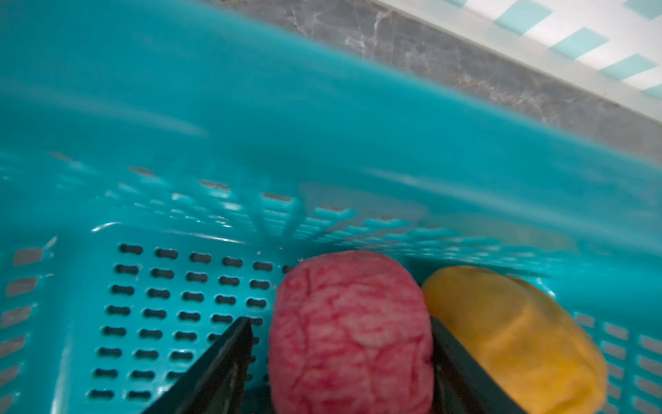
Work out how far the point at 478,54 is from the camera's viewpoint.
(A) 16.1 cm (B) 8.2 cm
(A) 16.1 cm
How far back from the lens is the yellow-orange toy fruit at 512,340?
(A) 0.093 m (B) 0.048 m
(A) 0.093 m
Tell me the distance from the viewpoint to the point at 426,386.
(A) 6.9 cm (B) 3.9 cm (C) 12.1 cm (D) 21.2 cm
(A) 6.9 cm
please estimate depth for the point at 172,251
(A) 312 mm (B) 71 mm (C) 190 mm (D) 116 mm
(D) 116 mm
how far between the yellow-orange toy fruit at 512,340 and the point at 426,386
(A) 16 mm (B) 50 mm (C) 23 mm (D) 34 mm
(B) 50 mm
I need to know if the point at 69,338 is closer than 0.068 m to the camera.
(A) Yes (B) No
(B) No
